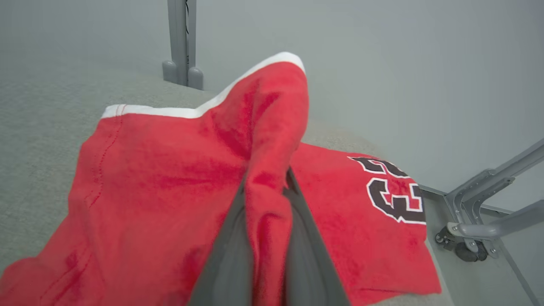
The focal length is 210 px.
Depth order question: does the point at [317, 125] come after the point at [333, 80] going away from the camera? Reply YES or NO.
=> NO
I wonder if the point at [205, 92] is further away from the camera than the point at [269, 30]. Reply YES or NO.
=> NO
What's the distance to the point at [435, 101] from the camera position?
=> around 0.552 meters
